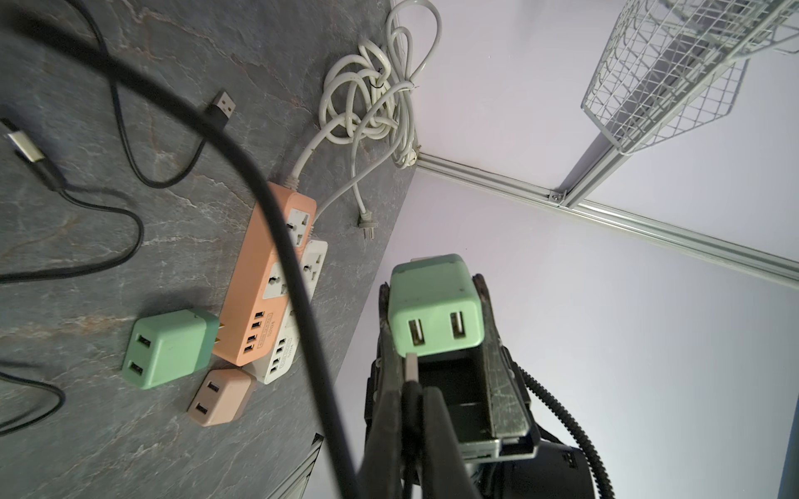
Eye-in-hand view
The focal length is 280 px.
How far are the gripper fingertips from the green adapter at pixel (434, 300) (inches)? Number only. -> 1.4
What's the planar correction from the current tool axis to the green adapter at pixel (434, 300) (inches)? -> right: 0.5 and up: 0.9
